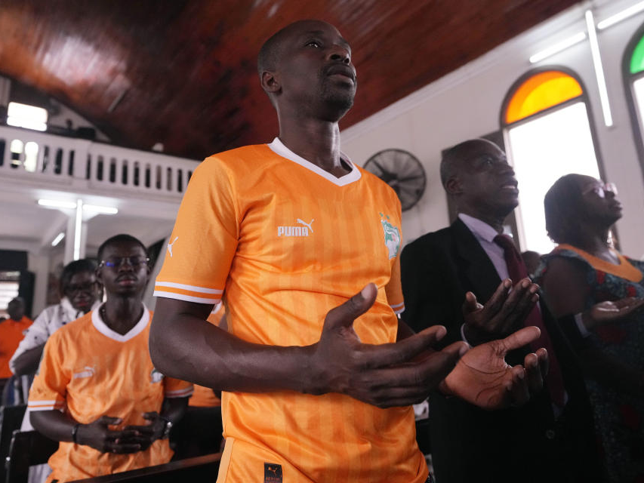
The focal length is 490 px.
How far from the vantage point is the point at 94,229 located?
29.1 ft

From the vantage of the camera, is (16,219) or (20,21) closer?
(20,21)

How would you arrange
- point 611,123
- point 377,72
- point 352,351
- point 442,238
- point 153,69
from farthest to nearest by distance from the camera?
point 153,69, point 377,72, point 611,123, point 442,238, point 352,351

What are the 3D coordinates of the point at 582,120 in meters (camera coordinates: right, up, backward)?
(2.20, 1.02, -4.08)

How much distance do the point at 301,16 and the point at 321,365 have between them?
5049mm

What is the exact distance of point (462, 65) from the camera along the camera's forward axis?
4996 millimetres

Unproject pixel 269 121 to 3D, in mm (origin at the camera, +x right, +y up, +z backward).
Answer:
(-705, 1611, -6586)

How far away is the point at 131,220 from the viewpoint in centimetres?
874

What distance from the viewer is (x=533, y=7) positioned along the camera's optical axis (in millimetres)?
4299

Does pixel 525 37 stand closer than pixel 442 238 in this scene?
No

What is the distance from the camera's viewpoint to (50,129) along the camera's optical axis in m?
8.96

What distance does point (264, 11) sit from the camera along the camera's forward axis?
507cm

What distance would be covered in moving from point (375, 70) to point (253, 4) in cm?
145

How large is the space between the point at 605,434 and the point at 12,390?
3368 millimetres

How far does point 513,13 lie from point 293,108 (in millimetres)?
4255

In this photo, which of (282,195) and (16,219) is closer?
(282,195)

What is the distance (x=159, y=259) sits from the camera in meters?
8.94

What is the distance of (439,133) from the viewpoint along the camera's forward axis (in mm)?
5200

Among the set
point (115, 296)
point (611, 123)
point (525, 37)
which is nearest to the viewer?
point (115, 296)

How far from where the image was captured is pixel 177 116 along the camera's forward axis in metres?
7.64

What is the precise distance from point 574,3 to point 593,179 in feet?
9.57

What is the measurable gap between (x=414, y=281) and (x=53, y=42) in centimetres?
793

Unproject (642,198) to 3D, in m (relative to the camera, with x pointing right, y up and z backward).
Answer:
(2.39, 0.32, -3.59)
